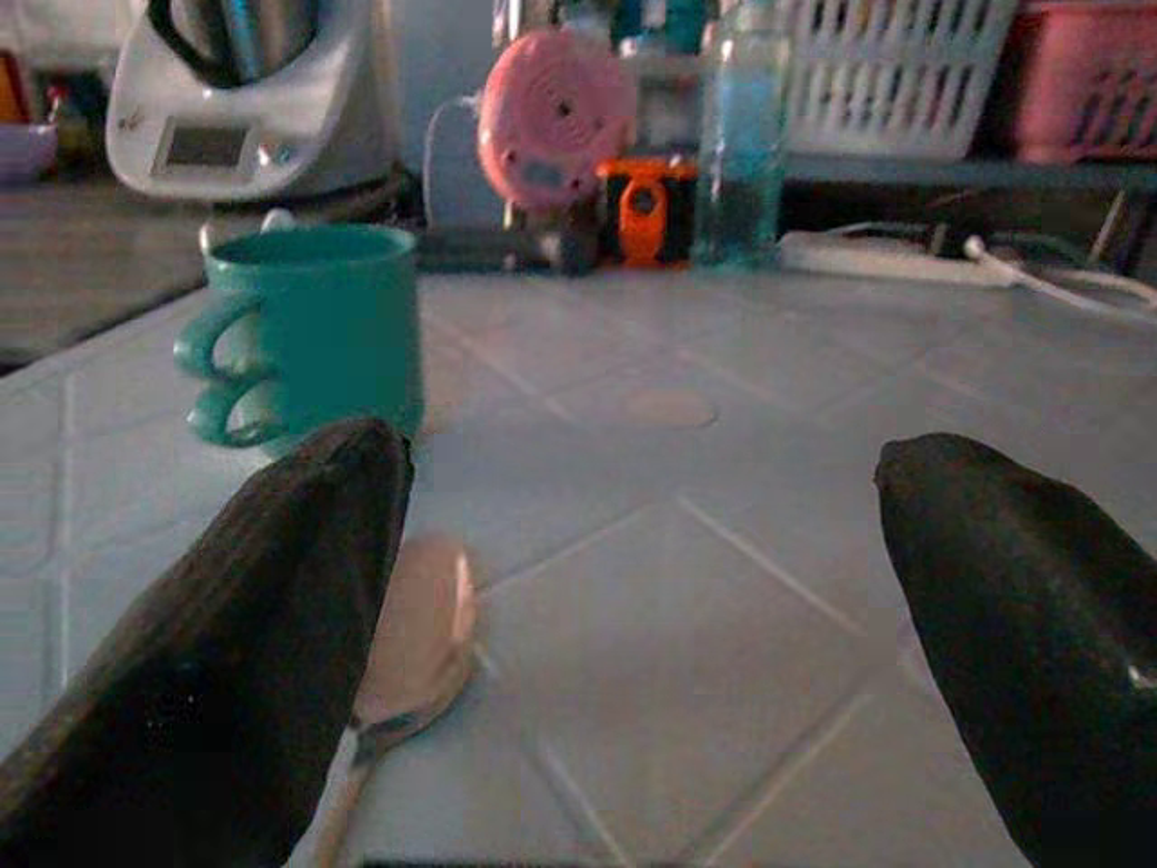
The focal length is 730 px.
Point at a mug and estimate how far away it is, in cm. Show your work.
Position in the image: (317, 335)
Edge pixels: (178, 337), (420, 325)
Span in the image = √((420 − 178)² + (337 − 325)²) = 242 px
Physical span ≈ 8.6 cm
Distance = focal length × physical span / span in the image = 730 × 8.6 / 242 = 25.9 cm
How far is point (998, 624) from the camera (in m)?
0.073
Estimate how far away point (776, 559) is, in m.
0.255
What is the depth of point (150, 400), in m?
0.365
